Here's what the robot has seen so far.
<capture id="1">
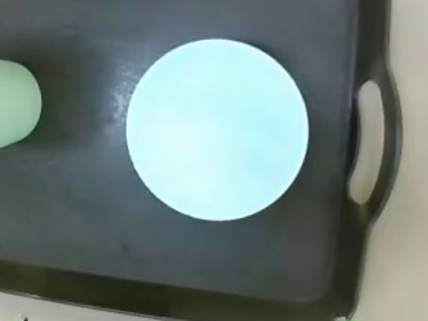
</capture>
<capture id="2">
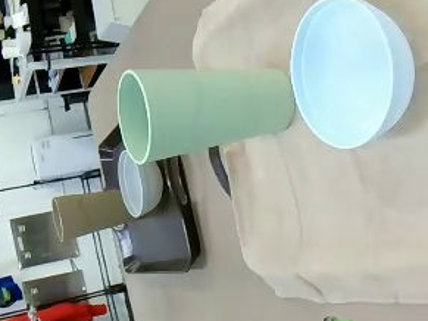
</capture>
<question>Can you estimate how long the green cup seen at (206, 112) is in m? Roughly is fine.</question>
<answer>About 0.17m.</answer>
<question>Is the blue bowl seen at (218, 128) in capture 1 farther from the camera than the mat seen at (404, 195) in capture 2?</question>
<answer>No.</answer>
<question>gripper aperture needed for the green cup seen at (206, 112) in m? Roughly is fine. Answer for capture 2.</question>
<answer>About 0.07m.</answer>
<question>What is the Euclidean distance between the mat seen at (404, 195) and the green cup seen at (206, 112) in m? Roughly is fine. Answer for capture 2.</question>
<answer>About 0.18m.</answer>
